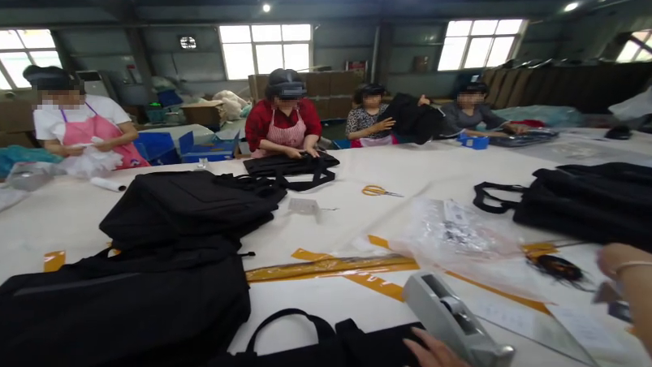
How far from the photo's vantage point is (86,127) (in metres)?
1.253

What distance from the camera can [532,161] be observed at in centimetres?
178.7

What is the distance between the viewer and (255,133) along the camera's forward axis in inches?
55.01

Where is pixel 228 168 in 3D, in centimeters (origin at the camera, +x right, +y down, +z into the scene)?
(-59.0, -11.7, 142.9)

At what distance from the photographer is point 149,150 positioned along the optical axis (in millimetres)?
2491

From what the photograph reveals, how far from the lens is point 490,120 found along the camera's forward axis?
2452 mm

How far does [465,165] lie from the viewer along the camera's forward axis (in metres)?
1.615

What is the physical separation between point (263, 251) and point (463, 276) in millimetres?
555

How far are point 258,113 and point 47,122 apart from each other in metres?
1.295

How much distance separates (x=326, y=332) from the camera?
0.552 m

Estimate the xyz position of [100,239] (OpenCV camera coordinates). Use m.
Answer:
(-0.865, 0.288, 0.871)

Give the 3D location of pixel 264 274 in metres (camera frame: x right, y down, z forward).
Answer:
(-0.178, 0.337, 0.724)

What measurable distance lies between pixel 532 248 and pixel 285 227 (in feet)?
2.604

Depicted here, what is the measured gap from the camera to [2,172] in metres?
2.594

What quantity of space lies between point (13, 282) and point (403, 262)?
1017 mm

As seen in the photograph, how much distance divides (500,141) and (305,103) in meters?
1.559

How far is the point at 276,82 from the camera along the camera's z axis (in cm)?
112.6
